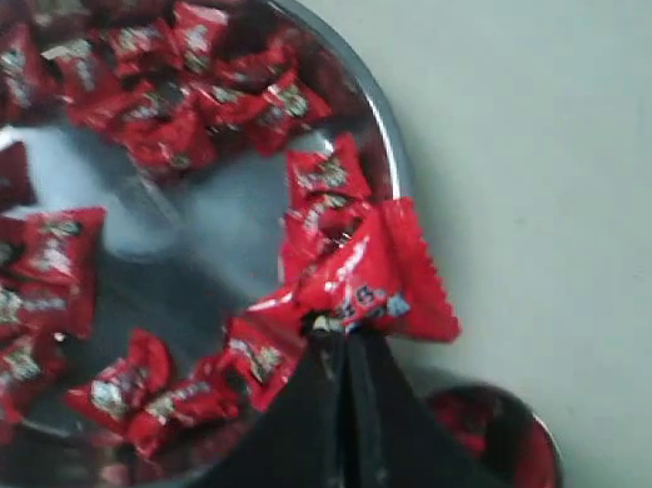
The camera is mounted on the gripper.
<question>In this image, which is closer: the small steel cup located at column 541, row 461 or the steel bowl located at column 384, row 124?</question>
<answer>Checking the small steel cup located at column 541, row 461 against the steel bowl located at column 384, row 124, the one with less depth is the small steel cup.</answer>
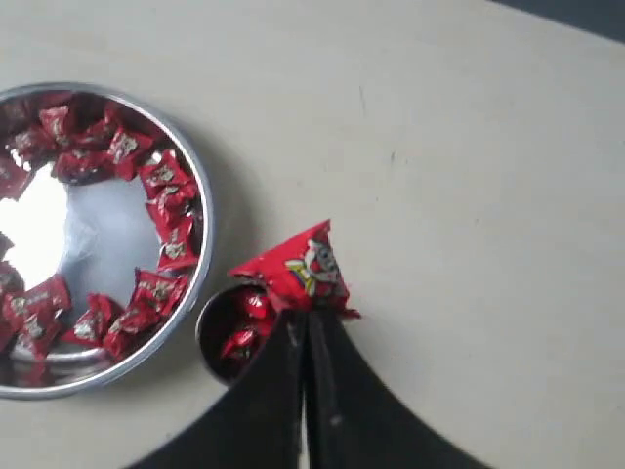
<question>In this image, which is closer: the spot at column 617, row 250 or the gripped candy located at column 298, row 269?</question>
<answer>Checking the spot at column 617, row 250 against the gripped candy located at column 298, row 269, the one with less depth is the gripped candy located at column 298, row 269.</answer>
